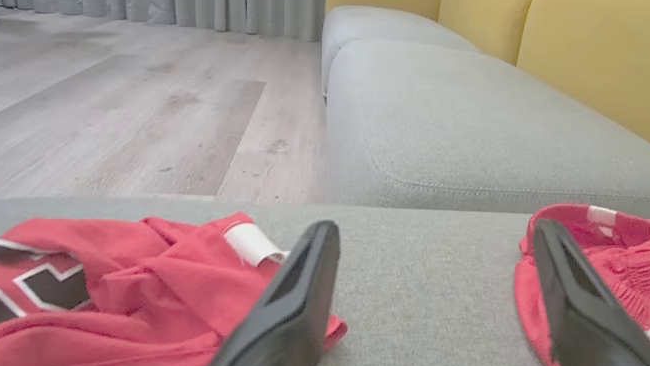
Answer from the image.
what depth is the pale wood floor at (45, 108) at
178.0 cm
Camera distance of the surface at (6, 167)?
135.1 cm
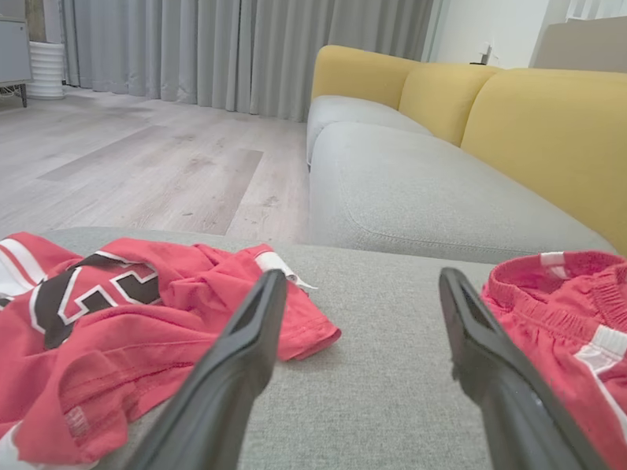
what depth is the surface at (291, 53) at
343.4 cm
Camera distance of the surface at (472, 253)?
60.0 cm
